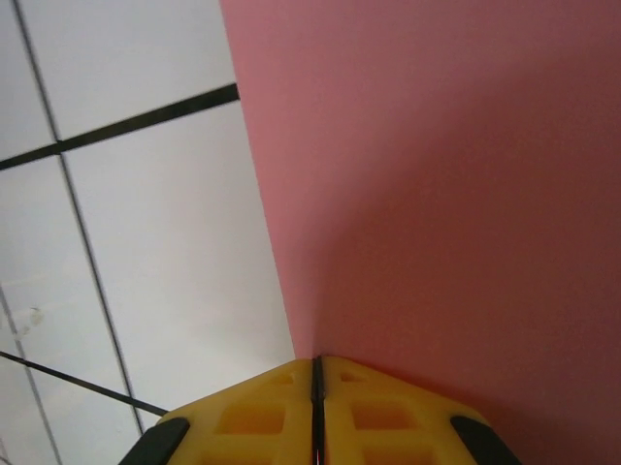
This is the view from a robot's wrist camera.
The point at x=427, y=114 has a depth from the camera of 6.4 cm.
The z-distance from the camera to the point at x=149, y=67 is 9.7 cm.
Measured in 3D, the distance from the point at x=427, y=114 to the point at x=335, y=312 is 4.5 cm.
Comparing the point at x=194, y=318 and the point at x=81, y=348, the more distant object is the point at x=81, y=348.
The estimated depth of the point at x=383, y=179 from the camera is 7.1 cm.
